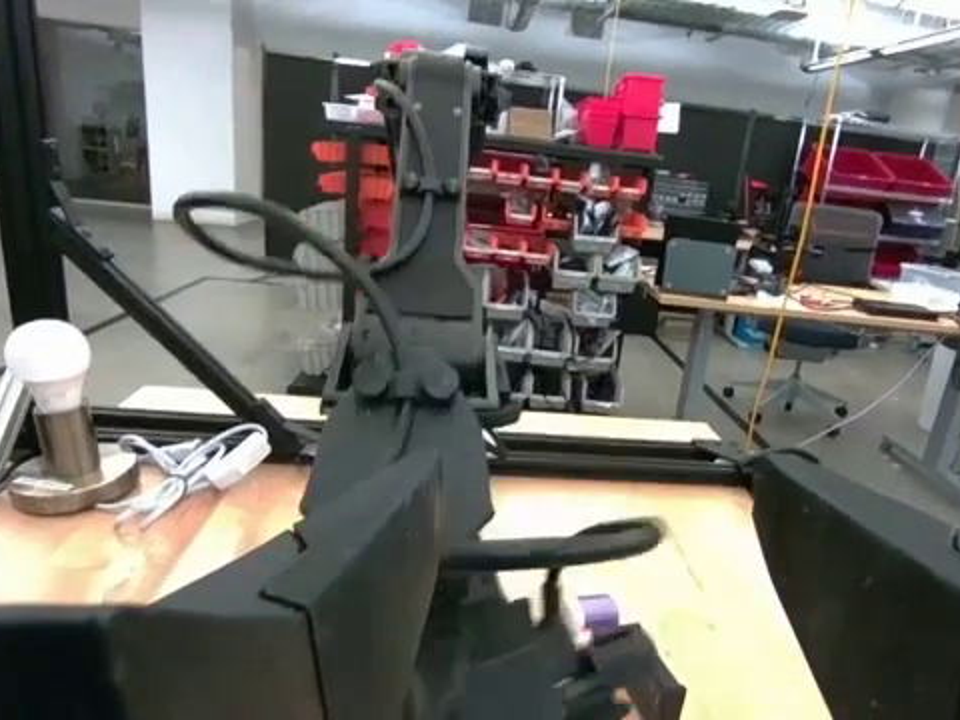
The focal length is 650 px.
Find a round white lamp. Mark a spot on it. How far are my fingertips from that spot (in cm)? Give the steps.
Where the fingertips would meet: pixel (595, 473), depth ~ 10.9 cm
Round white lamp: pixel (83, 473), depth ~ 55.9 cm
Ahead = object depth - fingertip depth = 55.9 - 10.9 = 45.0 cm
Right of the fingertips ~ -40.4 cm
Down from the fingertips ~ 7.7 cm
Distance = sqrt(ahead**2 + right**2 + down**2) = sqrt(45.0**2 + (-40.4)**2 + 7.7**2) = 61.0 cm
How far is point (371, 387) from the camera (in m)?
0.24
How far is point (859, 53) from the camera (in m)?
4.90
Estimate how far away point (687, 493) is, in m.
0.70
